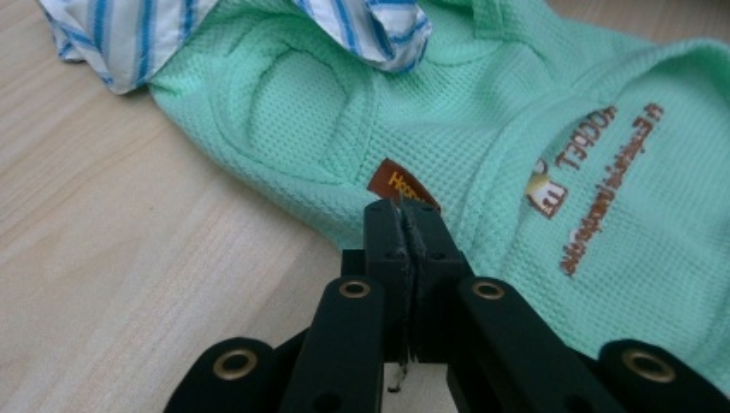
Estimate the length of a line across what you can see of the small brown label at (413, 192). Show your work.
True size ~ 2.1 cm
Endpoints: (376, 174), (438, 204)
Size in pixels = sqrt((438 - 376)**2 + (204 - 174)**2) = 69 px
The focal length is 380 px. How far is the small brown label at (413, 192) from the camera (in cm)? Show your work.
Distance from the camera = focal length * true size / size in pixels = 380 * 2.1 / 69 = 11.6 cm
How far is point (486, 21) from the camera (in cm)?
16.1
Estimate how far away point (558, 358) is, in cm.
5.4
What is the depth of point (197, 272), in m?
0.120
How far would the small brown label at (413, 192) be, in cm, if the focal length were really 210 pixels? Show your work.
Distance from the camera = focal length * true size / size in pixels = 210 * 2.1 / 69 = 6.4 cm
